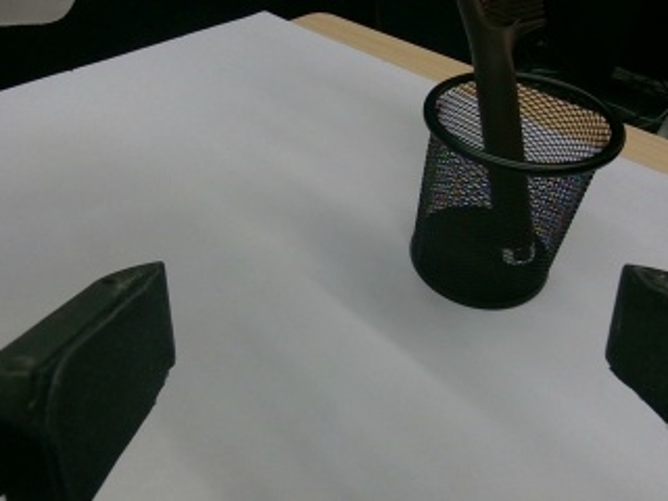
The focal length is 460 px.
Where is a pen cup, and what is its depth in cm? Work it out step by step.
Location: (485, 274)
Edges: (506, 308), (528, 75)
Size in pixels = √((528 - 506)² + (308 - 75)²) = 234 px
True size ≈ 12.4 cm
Distance from the camera = focal length · true size / size in pixels = 460 · 12.4 / 234 = 24.4 cm
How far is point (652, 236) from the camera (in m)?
0.293
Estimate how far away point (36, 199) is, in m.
0.312
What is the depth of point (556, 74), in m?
1.686
